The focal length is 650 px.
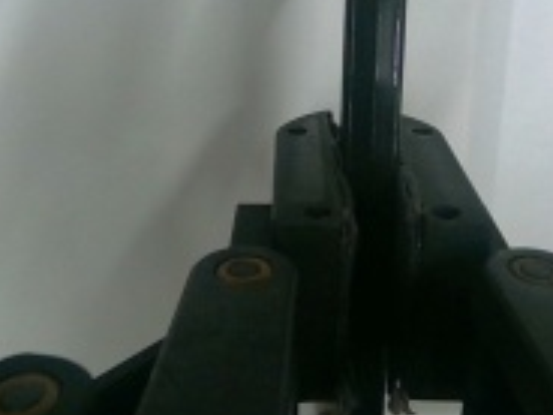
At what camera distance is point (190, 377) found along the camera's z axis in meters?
0.060

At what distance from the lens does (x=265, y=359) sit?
2.47 inches

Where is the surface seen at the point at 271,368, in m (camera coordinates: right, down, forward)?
(0.000, 0.015, 0.062)

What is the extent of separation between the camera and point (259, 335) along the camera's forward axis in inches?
2.60

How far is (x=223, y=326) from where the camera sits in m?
0.067

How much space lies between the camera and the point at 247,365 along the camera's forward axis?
0.203 ft

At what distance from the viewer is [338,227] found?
7.9cm

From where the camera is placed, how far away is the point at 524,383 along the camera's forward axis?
0.063 metres

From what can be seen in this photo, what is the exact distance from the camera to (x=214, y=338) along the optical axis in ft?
0.215

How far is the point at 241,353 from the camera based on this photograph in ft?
0.209
